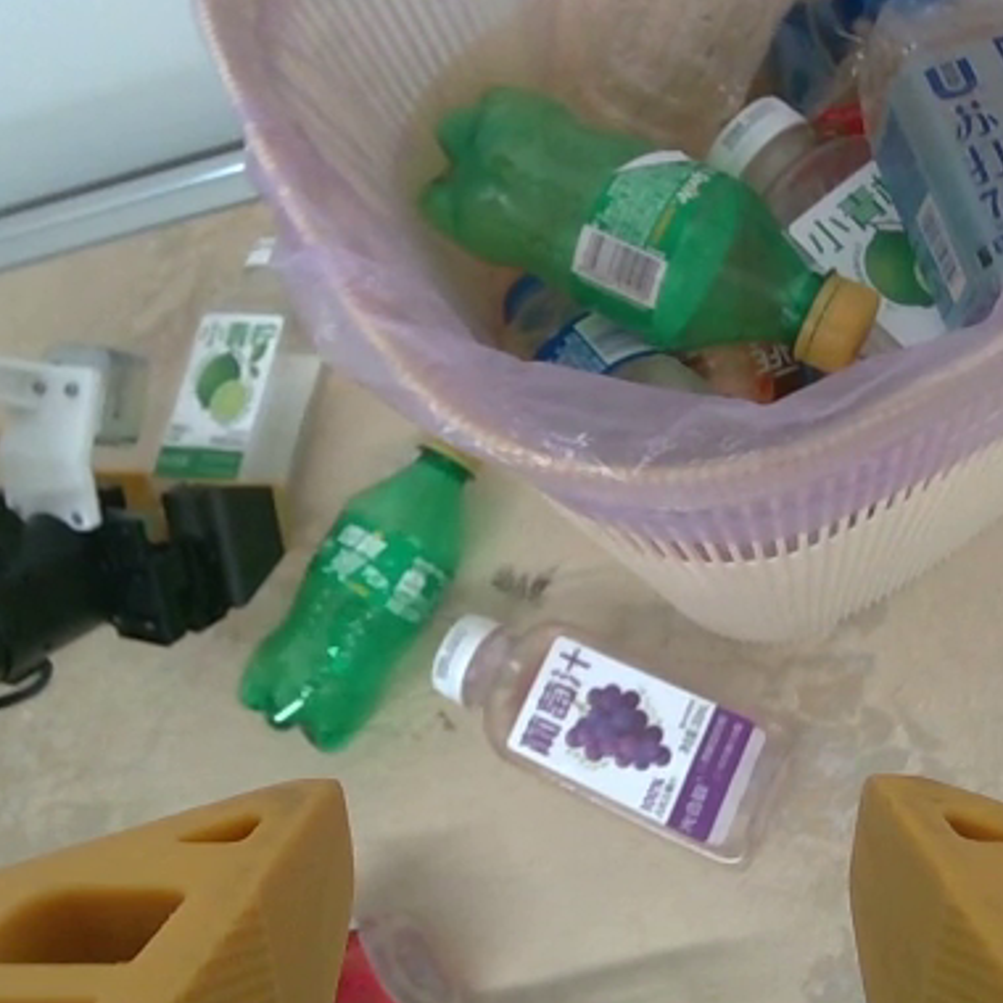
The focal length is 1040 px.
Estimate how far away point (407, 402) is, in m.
0.21
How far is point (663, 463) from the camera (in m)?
0.19
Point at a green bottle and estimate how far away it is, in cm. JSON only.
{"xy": [663, 244], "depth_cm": 32.8}
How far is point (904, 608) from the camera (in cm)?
46.5
